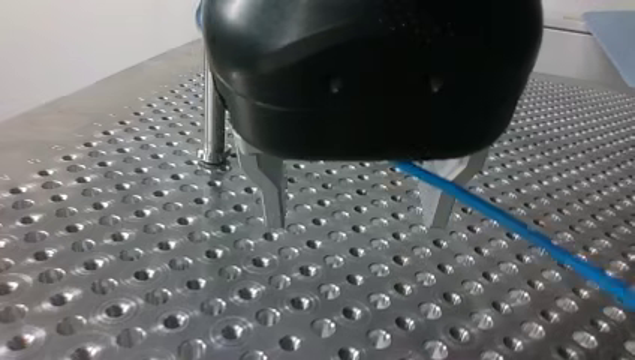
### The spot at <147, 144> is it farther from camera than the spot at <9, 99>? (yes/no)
no

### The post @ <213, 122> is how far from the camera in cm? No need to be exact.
26 centimeters

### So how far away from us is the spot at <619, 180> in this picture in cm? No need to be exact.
33 centimeters

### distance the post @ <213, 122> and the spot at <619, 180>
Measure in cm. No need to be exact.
29 centimeters

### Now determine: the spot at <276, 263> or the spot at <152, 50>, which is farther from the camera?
the spot at <152, 50>

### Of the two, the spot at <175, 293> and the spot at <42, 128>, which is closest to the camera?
the spot at <175, 293>

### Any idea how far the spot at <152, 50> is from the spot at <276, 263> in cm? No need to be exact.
116 centimeters

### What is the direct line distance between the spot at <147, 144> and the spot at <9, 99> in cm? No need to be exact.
133 centimeters

